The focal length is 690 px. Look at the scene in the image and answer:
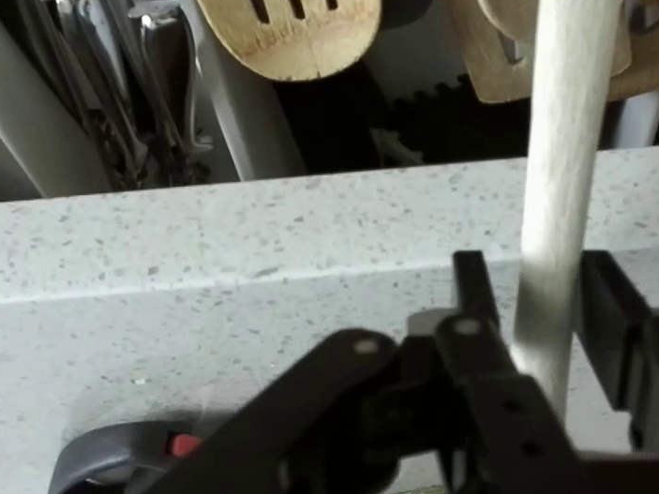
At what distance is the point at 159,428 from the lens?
259 millimetres

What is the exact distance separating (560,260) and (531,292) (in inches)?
0.43

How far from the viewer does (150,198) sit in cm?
21.9

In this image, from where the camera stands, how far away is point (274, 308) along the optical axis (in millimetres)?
209

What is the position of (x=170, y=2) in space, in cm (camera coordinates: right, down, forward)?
(-5.6, -8.6, 24.7)

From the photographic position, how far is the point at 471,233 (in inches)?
7.62

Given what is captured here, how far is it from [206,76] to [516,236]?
0.148 meters

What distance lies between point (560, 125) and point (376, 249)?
0.227 ft

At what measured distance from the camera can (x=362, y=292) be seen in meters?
0.202

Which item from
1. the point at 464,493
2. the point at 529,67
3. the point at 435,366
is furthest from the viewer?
the point at 529,67

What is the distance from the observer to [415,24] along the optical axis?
0.283 m

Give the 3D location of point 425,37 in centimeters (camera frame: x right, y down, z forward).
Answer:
(4.1, -9.0, 28.8)

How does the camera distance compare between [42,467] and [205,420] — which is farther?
[42,467]

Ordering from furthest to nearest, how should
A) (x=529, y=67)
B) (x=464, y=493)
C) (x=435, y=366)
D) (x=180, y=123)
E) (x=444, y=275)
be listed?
(x=180, y=123)
(x=529, y=67)
(x=444, y=275)
(x=435, y=366)
(x=464, y=493)

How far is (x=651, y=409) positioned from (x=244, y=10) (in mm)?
170

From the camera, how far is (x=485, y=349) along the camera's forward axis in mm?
119

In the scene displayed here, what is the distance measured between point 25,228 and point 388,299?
0.112 metres

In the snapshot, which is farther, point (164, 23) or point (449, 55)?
point (449, 55)

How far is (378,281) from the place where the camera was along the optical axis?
0.197 metres

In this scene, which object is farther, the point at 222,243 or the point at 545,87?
the point at 222,243

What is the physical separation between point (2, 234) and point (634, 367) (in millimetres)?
182

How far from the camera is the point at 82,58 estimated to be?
28.2 cm

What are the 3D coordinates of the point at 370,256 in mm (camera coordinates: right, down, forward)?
(12, 3, 194)
